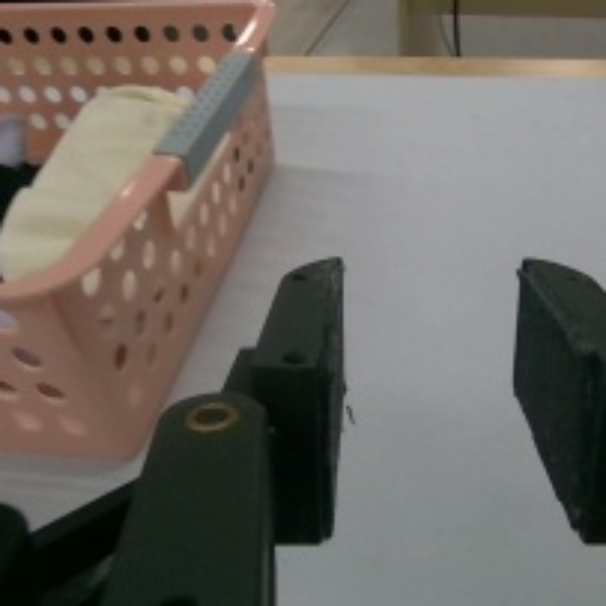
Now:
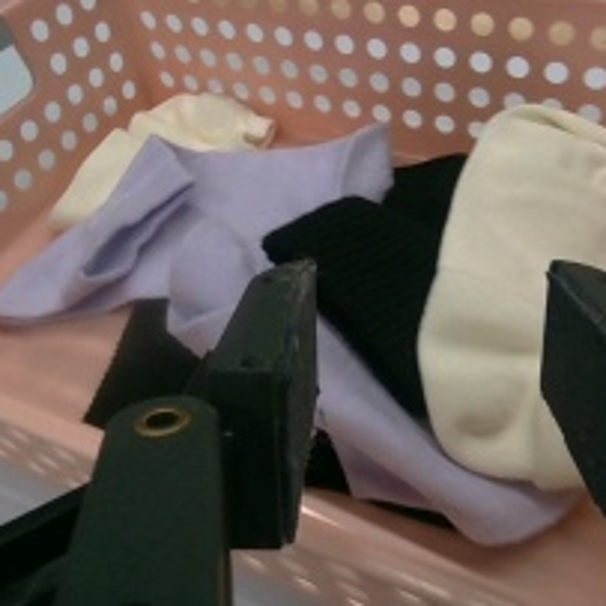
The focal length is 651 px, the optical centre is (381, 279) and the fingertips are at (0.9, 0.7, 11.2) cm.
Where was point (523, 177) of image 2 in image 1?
[115, 133]
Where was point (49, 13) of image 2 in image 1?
out of view
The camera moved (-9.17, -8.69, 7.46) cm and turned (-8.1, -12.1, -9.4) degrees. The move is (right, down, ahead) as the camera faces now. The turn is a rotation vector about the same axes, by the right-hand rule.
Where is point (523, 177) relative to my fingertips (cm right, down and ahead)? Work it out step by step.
In image 1: (115, 133)
Lens distortion: small
Without the rotation = (115, 133) rotated by (8.1, 12.1, 9.4) degrees = (290, 14)
Disparity in x = 290 - 523 = -233 px
Pixels from centre = 290 - 381 = -91 px
Depth = (focal length × move right - pixels from centre × move ahead) / disparity = (651 × (-9.17) - (-91) × 7.46) / (-233) = (-5969.67 - (-678.86)) / (-233) = -5290.81 / (-233) = 22.7 cm
Right of the camera = (x - centre x) × depth / focal length = (523 - 381) × 22.7 / 651 = 5.0 cm
Down from the camera = (y - centre y) × depth / focal length = (177 - 279) × 22.7 / 651 = -3.6 cm
From the fingertips = (right, down, depth) - fingertips = (5.0, -3.6, 22.7) - (0.9, 0.7, 11.2) = (4.1, -4.3, 11.5) cm
Between the fingers? no
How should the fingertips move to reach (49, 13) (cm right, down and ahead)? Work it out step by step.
In image 1: out of view, so can't triangulate
Depth by eye ≈ 27.9 cm
Right of the camera ≈ -14.4 cm
Down from the camera ≈ -11.5 cm
From the fingertips = (right, down, depth) - fingertips = (-14.4, -11.5, 27.9) - (0.9, 0.7, 11.2) = (-15.3, -12.2, 16.7) cm
Between the fingers? no
